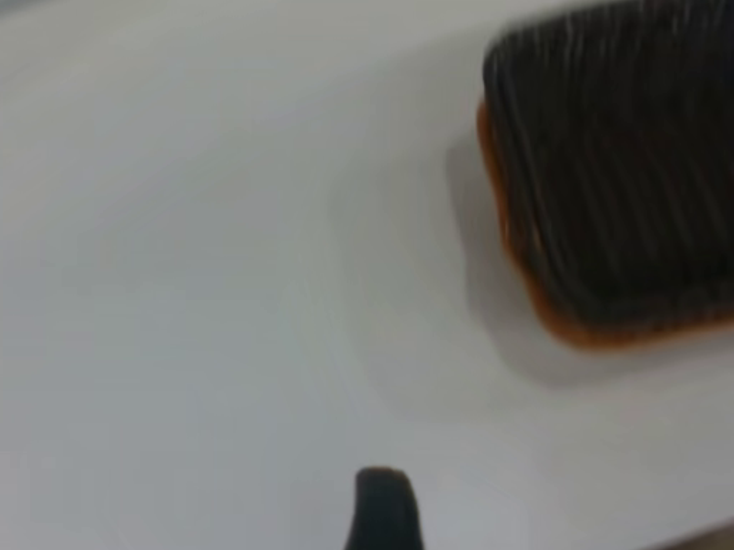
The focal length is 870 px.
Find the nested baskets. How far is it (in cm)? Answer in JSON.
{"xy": [620, 165], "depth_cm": 60.0}
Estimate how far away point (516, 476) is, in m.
0.58
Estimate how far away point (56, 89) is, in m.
0.71
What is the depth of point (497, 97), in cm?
52.9
